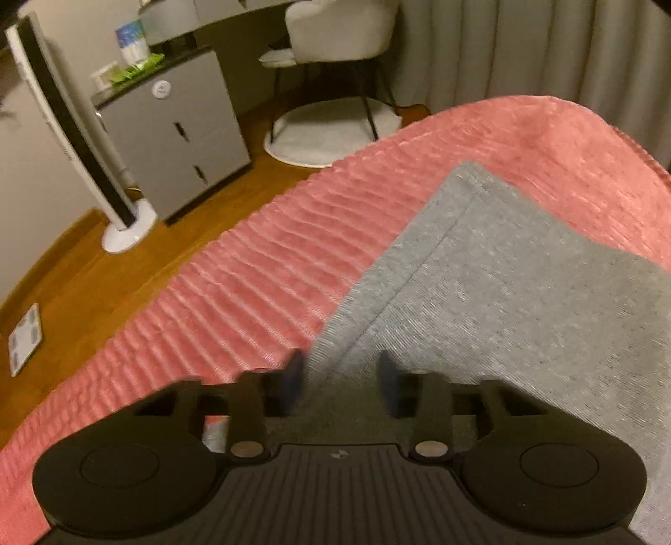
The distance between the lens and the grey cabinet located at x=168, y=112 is 78.6 cm.
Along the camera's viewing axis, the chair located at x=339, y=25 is 75.6 cm out.
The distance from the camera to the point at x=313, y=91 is 140.1 cm.
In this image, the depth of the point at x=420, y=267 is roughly 19.0 cm.
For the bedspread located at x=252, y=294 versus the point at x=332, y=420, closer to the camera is the point at x=332, y=420.
